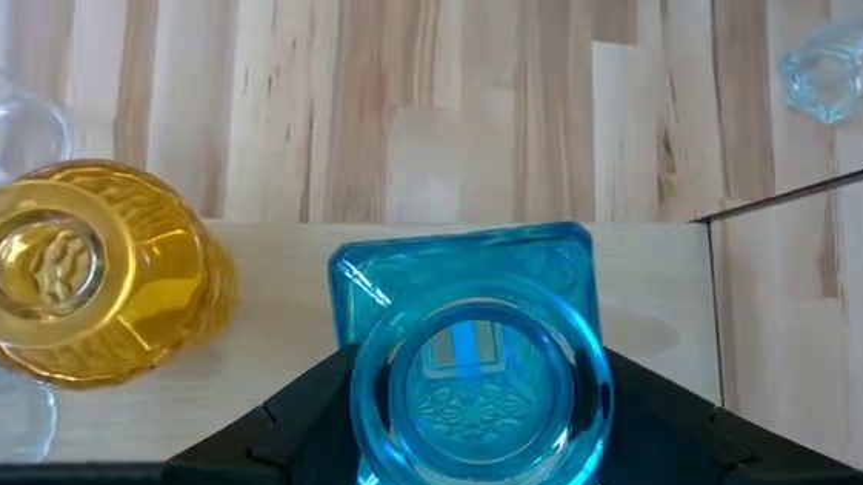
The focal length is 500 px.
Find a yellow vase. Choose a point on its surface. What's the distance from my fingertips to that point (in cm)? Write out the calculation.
Where the fingertips would meet: pixel (479, 368), depth ≈ 11.0 cm
Yellow vase: pixel (89, 271), depth ≈ 13.5 cm
Forward = object depth - fingertip depth = 13.5 - 11.0 = 2.5 cm
Right of the fingertips ≈ -10.4 cm
Down from the fingertips ≈ -2.2 cm
Straight-line distance = √(forward² + right² + down²) = √(2.5² + (-10.4)² + (-2.2)²) = 10.9 cm
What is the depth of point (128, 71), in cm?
28.0
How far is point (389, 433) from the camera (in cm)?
8.4
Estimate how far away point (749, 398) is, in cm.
32.2
